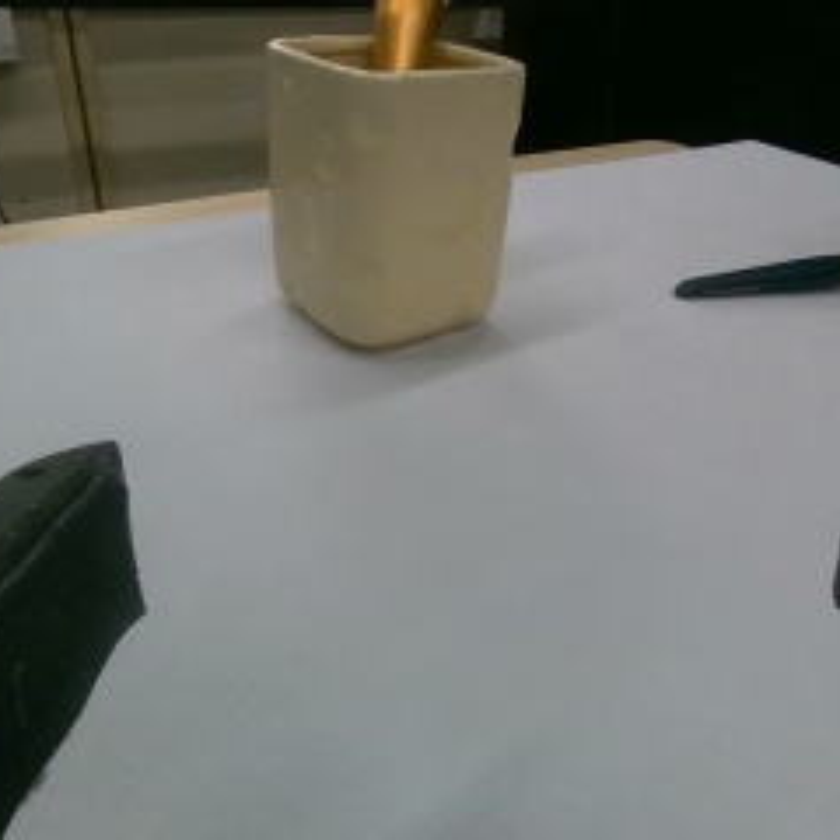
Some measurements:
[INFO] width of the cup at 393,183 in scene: 9.7 cm.
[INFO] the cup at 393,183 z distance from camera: 27.2 cm.
